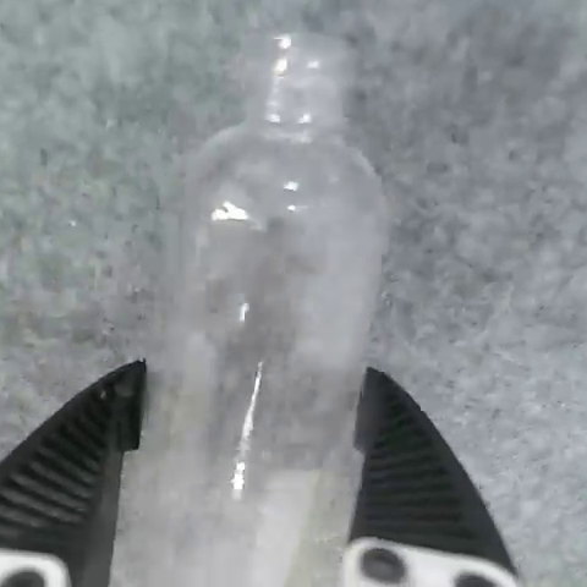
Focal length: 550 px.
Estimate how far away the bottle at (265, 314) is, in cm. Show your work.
Actual size ≈ 5.0 cm
Edge pixels: (166, 302), (369, 328)
Apparent size = √((369 − 166)² + (328 − 302)²) = 205 px
Distance from the camera = focal length × actual size ÷ apparent size = 550 × 5.0 ÷ 205 = 13.4 cm
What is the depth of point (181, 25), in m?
0.116
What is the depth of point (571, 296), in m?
0.145
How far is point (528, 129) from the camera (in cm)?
13.0
